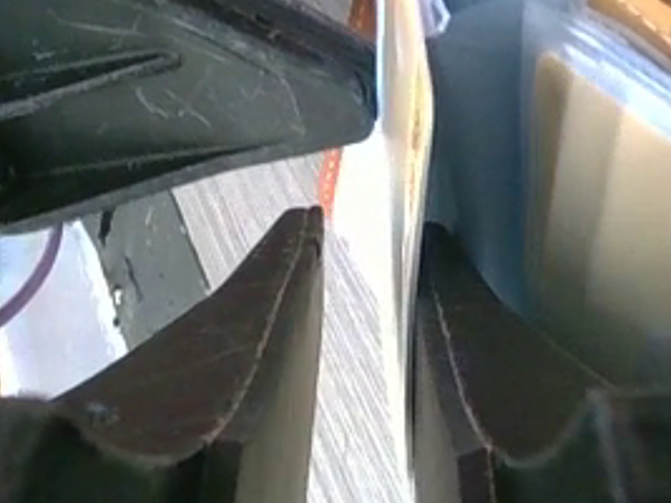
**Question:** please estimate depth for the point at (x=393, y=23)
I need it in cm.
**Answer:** 14.9 cm

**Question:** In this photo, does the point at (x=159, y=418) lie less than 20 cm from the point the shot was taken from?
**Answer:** yes

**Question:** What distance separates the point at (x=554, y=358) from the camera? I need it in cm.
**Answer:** 9.1 cm

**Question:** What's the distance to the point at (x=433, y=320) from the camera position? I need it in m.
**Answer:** 0.102 m

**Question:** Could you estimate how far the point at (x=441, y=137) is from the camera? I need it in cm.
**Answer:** 13.6 cm

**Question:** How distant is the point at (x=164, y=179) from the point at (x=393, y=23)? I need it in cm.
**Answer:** 5.7 cm

